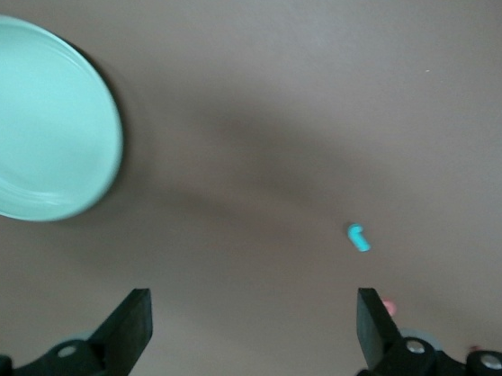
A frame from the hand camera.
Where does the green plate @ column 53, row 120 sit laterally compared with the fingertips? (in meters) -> 0.222 left
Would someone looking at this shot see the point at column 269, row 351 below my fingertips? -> yes
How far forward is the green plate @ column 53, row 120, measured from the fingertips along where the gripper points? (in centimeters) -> 20.2
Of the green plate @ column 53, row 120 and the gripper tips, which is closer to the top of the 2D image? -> the green plate @ column 53, row 120
